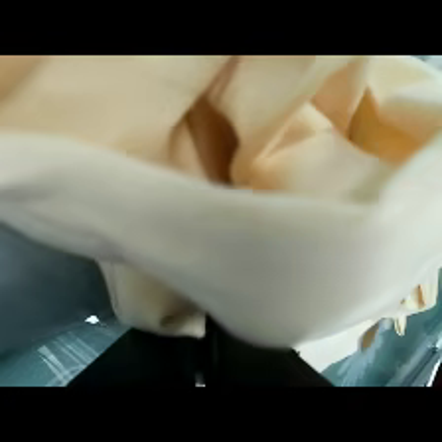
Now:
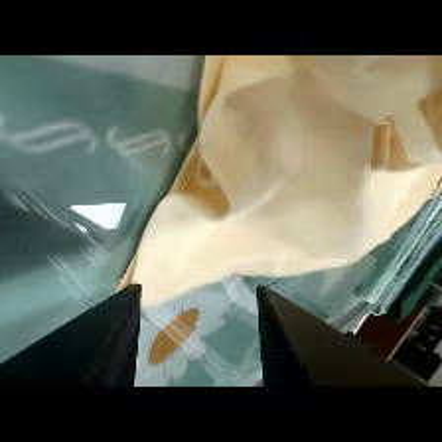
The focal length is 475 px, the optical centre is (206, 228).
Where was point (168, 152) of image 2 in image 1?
out of view
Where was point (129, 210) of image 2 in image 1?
out of view
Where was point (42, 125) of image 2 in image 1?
out of view
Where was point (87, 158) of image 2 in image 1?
out of view
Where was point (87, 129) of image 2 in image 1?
out of view
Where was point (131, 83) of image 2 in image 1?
out of view
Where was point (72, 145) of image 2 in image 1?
out of view
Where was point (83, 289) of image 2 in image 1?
out of view
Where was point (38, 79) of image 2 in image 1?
out of view
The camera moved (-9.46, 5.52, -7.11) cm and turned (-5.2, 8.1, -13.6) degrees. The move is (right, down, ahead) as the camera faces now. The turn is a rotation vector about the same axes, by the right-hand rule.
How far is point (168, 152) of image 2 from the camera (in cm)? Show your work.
Match in image 1: out of view, so can't triangulate
Depth by eye ≈ 17.3 cm
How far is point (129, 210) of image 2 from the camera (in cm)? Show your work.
Match in image 1: out of view, so can't triangulate
Depth by eye ≈ 17.4 cm
